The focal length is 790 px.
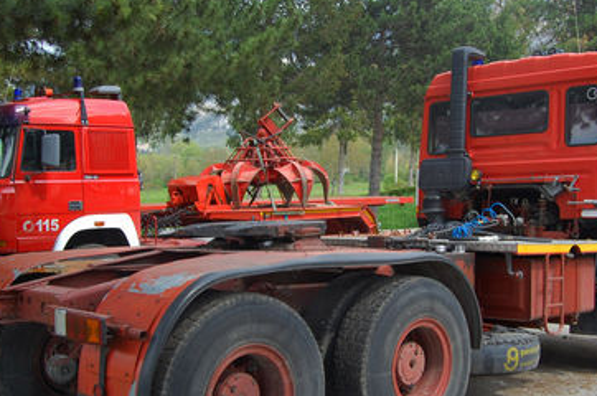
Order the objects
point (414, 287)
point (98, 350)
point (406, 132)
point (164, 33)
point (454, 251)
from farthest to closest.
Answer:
point (406, 132) > point (164, 33) > point (454, 251) > point (414, 287) > point (98, 350)

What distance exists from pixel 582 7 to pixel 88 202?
30.1 m

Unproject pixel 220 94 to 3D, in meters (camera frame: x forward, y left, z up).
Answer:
(19.11, 1.88, 2.47)

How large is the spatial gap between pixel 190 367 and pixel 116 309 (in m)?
0.48

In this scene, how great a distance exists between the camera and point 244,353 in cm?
414

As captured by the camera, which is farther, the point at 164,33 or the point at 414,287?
the point at 164,33

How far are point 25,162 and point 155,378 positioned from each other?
17.6 ft

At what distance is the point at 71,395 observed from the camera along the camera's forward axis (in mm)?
5558

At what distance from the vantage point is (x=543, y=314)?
622cm

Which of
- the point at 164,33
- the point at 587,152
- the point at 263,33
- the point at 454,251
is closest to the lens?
the point at 454,251

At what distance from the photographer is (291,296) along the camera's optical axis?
16.1ft

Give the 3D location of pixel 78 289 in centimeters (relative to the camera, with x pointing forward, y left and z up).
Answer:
(466, 129, -54)

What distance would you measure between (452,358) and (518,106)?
329cm

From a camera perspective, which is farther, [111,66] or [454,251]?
[111,66]

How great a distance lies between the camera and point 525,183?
7.49 m

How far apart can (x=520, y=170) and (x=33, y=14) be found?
4905 mm

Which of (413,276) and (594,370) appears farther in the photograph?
(594,370)

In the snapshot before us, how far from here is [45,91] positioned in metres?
9.58

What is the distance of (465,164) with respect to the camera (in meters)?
7.69

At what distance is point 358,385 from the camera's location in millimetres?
4675

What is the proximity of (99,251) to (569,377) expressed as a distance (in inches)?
172

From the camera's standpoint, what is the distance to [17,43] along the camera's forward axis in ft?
27.9

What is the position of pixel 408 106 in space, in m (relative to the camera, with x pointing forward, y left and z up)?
(28.99, -4.02, 3.35)
